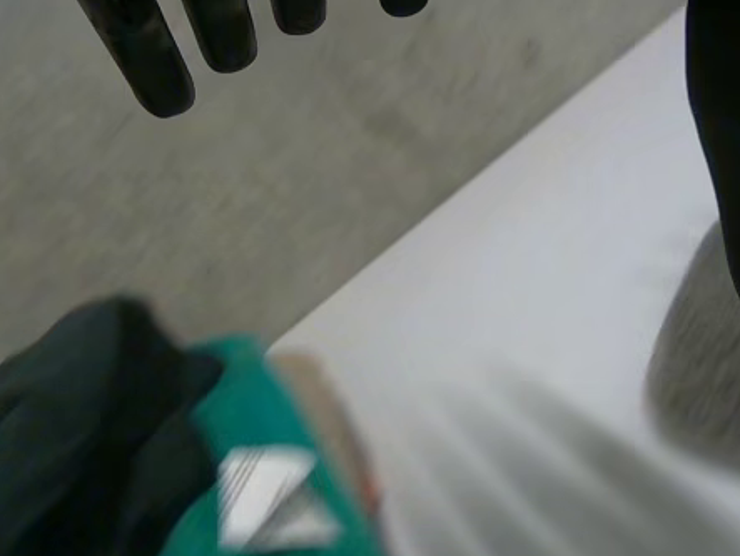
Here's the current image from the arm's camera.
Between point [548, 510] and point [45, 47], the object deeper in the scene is point [45, 47].
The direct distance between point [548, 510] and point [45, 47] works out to 0.586 meters.
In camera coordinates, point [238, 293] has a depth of 0.687 meters.
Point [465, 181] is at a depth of 0.721 meters.
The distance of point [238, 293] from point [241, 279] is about 0.014 meters.
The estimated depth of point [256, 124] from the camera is 0.660 meters.
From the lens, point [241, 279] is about 0.685 meters away.
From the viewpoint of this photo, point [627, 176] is 0.447 meters away.
